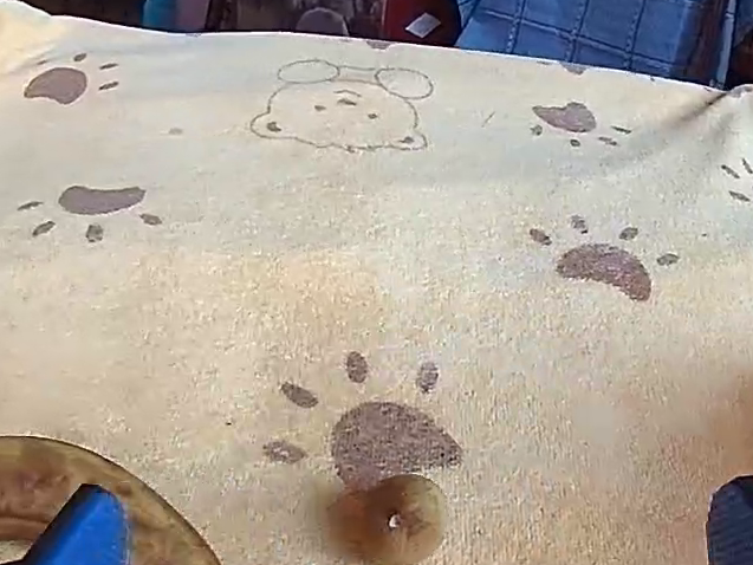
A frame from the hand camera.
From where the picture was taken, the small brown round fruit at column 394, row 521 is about 19.8 centimeters away.
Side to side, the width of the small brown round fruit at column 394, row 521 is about 3.0 centimeters.
